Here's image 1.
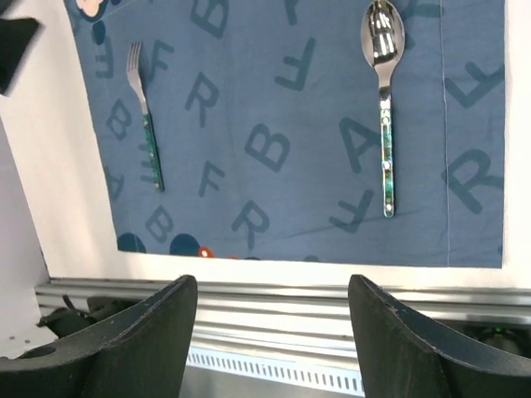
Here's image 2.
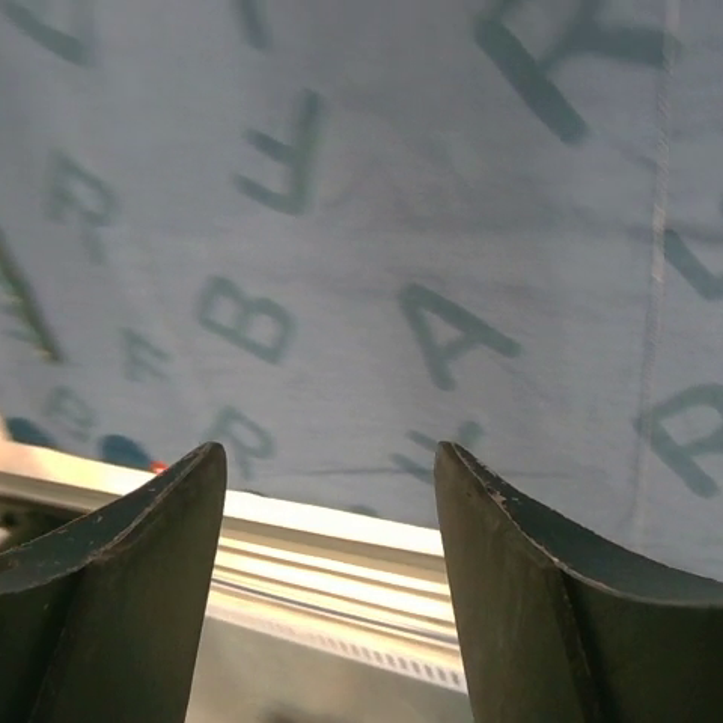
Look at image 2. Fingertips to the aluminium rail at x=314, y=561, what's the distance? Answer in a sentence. The aluminium rail at x=314, y=561 sits 13.2 inches from the gripper's fingertips.
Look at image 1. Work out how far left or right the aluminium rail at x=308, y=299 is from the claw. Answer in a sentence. The lateral offset of the aluminium rail at x=308, y=299 from the gripper fingertips is 1.7 inches right.
